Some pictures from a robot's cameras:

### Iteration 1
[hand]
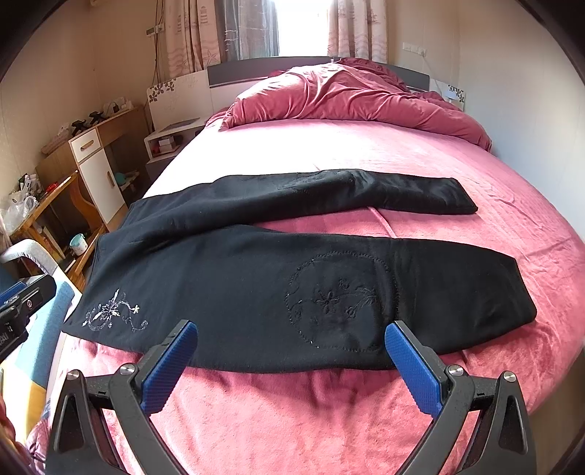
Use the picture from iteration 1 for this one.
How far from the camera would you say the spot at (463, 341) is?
about 20.0 cm
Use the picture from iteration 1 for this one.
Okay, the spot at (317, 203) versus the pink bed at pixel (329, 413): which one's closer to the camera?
the pink bed at pixel (329, 413)

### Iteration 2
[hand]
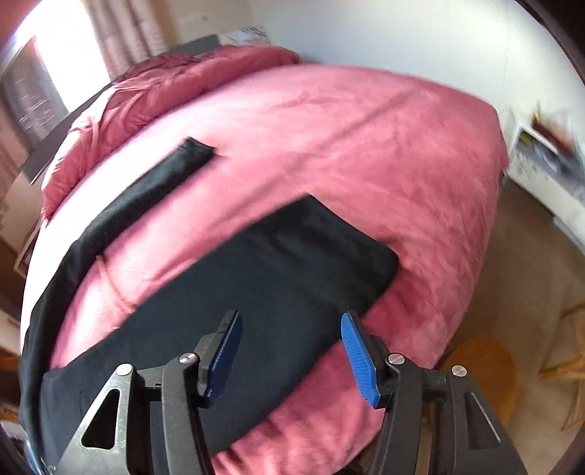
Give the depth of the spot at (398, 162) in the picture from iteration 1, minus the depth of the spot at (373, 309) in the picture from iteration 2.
36.8 cm
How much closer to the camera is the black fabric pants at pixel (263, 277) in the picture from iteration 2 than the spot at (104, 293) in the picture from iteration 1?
7.1 cm
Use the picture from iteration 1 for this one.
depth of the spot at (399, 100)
about 86.7 cm
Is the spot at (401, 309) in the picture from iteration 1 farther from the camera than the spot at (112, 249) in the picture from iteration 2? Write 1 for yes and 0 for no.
0
